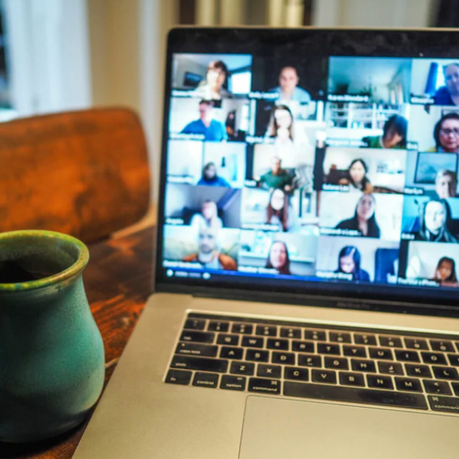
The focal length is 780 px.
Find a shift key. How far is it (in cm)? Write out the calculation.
Position in the image: (199, 363)
Endpoints: (171, 362), (227, 365)
Span in the image = sqrt((227 - 171)**2 + (365 - 362)**2) = 56 px
True span ~ 3.9 cm
Distance from the camera = focal length * true span / span in the image = 780 * 3.9 / 56 = 54.3 cm
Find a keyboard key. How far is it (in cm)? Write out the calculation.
Position in the image: (355, 394)
Endpoints: (284, 388), (425, 401)
Span in the image = sqrt((425 - 284)**2 + (401 - 388)**2) = 142 px
True span ~ 9.4 cm
Distance from the camera = focal length * true span / span in the image = 780 * 9.4 / 142 = 51.6 cm
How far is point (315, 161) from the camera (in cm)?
60.4
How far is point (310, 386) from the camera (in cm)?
52.2
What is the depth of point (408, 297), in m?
0.602
